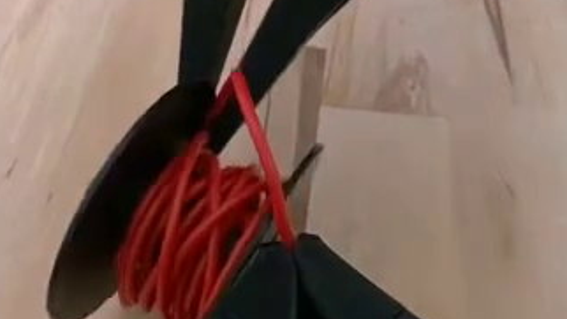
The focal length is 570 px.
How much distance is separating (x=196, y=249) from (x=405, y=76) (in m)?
0.14

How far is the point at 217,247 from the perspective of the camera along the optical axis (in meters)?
0.12

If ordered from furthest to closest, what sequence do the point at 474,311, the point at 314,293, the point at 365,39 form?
the point at 365,39
the point at 474,311
the point at 314,293

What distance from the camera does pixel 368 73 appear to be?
22.5 centimetres

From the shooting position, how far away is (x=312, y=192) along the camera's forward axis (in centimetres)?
18.9

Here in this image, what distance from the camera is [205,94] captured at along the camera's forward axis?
0.446ft

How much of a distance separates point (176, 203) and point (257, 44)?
0.04 meters

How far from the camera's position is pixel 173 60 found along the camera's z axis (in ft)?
0.74

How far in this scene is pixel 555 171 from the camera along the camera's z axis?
0.20 metres

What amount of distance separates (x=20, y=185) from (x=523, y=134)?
6.92 inches

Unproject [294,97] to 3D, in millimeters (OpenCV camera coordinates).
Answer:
(4, -23, 216)

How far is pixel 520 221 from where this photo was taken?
0.19m

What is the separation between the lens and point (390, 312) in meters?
0.07

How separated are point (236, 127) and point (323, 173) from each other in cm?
5.9

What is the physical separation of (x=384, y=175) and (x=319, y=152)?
0.02 metres

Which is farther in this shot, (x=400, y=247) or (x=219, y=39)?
(x=400, y=247)

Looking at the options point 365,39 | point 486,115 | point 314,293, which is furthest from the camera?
point 365,39

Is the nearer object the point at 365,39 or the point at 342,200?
the point at 342,200

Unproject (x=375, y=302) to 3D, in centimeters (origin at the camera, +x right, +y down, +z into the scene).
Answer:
(1.2, 1.9, 7.8)

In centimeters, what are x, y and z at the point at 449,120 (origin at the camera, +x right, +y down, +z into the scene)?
(5.9, -1.4, 21.1)

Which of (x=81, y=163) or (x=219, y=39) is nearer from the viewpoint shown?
(x=219, y=39)

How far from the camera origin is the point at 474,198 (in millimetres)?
191

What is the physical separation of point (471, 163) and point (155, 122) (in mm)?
120
